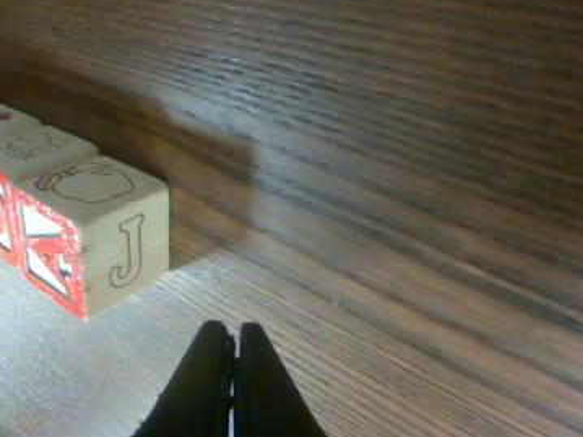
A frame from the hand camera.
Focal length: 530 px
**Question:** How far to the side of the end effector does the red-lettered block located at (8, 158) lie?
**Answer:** Left by 6.2 cm.

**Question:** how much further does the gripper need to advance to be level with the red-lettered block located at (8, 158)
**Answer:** 6.0 cm.

